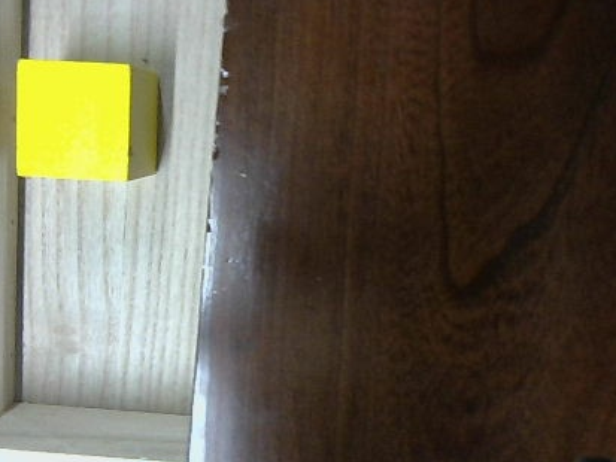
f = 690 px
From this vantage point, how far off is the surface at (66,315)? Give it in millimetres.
~358 millimetres
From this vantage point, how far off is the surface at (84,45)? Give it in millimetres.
~337 millimetres
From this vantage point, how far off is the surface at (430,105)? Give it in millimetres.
~256 millimetres
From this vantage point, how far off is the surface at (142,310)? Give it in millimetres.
~357 millimetres
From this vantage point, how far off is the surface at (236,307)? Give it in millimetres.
~266 millimetres
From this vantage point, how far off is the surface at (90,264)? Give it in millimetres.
~354 millimetres
